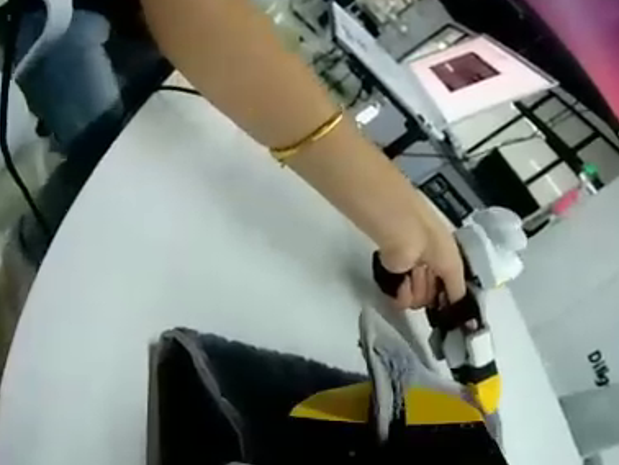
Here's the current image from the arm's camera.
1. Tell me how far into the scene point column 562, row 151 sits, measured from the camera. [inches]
119.2 inches
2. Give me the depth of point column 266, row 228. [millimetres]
276 millimetres
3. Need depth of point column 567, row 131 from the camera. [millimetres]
3049 millimetres
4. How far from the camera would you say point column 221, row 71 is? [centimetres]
21.4 centimetres
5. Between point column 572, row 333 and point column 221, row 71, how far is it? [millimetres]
2773 millimetres
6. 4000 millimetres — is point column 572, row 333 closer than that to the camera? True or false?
true
